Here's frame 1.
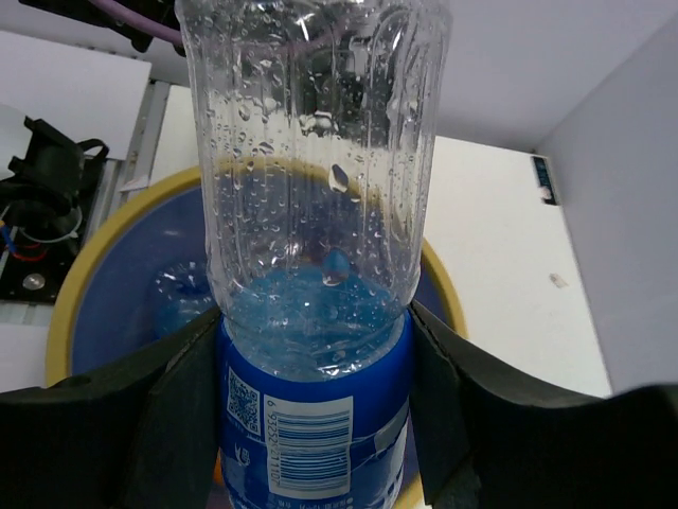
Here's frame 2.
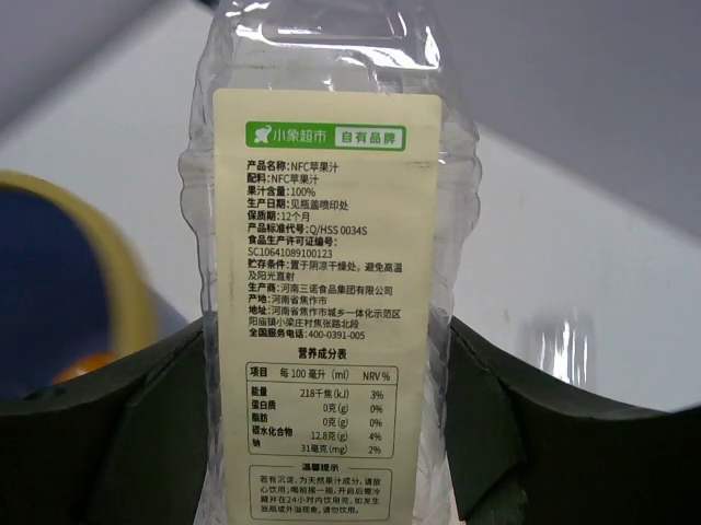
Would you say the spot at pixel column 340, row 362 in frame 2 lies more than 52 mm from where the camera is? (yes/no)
yes
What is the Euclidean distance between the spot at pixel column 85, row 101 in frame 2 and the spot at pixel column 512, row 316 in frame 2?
approx 687 mm
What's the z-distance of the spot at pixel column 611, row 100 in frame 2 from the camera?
Roughly 444 mm from the viewpoint.
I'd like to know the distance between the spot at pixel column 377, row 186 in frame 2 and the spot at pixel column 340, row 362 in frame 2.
I'd say 40 mm.
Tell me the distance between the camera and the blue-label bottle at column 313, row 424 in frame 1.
About 101 mm from the camera.
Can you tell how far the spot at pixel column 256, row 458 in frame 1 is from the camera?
108 mm or so.
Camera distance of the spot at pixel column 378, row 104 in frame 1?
86 mm, roughly.
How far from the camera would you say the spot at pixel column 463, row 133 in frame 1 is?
810 mm or so.
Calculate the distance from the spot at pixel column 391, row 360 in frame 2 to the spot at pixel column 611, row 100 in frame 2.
roughly 479 mm
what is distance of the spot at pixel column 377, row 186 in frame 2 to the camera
I'd say 93 mm.
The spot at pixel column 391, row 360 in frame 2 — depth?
98 mm or so.
